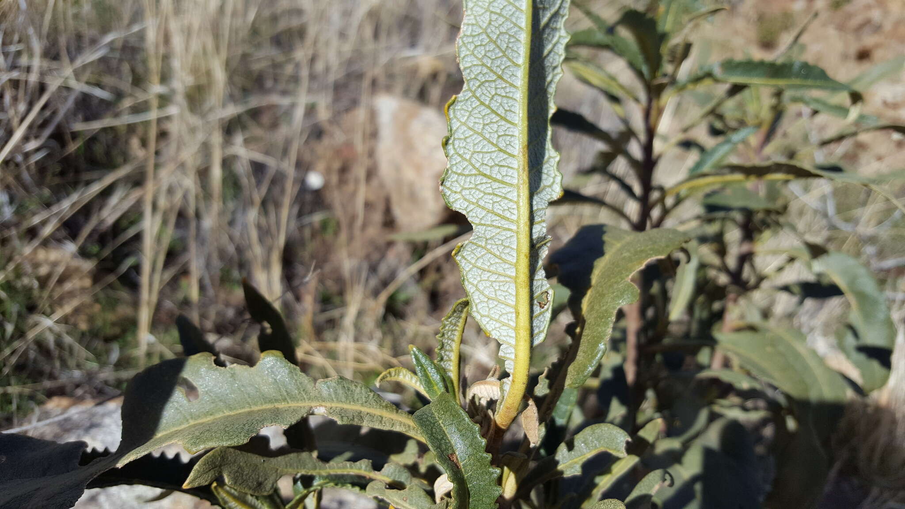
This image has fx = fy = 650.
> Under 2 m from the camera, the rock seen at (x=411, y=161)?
Yep.
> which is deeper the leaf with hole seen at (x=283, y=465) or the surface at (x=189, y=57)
surface at (x=189, y=57)
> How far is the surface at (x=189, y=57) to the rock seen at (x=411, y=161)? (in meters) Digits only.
0.290
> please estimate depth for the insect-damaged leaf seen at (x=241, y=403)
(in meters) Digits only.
0.221
